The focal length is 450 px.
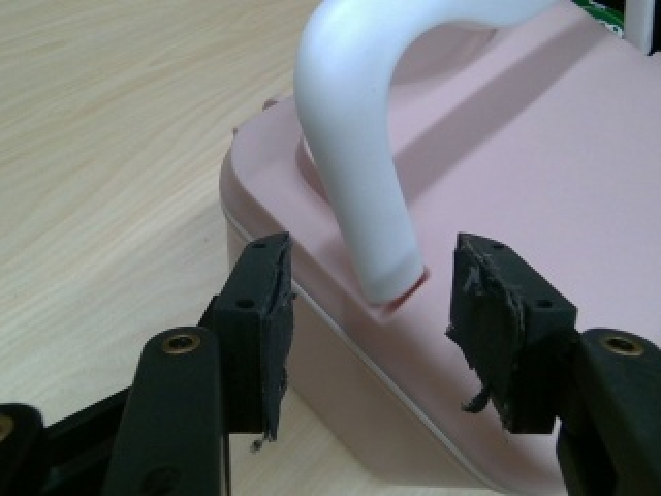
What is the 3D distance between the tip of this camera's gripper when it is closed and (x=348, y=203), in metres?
0.02

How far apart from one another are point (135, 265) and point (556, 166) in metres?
0.23

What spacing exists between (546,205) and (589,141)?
0.05m

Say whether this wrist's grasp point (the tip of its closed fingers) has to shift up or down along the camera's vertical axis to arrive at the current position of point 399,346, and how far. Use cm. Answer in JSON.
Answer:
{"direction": "down", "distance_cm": 2.4}

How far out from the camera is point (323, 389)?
0.688 feet

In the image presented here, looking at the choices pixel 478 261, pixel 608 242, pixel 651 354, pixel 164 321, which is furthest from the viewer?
pixel 164 321

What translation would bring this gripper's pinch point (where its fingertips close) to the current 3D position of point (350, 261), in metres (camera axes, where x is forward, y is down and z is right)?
(0.032, -0.002, -0.005)

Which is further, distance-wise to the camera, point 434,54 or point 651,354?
point 434,54

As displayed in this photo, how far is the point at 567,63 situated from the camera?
0.21 meters

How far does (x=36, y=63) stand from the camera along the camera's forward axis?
0.33 metres

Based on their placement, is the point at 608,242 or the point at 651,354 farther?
the point at 608,242

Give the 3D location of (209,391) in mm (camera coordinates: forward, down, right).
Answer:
(60, 19, -16)

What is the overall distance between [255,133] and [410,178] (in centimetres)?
5.9

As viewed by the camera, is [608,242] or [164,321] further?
[164,321]

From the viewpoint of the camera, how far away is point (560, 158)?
0.18m

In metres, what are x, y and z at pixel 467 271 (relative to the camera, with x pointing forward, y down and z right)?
(0.093, 0.005, 0.029)

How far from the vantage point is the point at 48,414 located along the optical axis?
226 mm

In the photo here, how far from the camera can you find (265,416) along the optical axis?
0.08 m

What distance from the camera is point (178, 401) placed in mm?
59

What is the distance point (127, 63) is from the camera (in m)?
0.35

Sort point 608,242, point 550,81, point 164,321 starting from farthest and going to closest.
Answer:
point 164,321
point 550,81
point 608,242

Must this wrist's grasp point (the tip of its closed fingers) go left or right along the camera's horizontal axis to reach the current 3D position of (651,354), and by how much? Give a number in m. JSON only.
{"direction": "right", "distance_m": 0.035}

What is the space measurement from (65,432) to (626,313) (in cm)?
17.1

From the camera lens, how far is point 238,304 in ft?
0.25

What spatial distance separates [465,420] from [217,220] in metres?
0.21

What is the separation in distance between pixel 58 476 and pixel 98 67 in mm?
352

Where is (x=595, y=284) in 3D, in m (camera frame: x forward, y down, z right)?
(0.160, 0.013, 0.096)
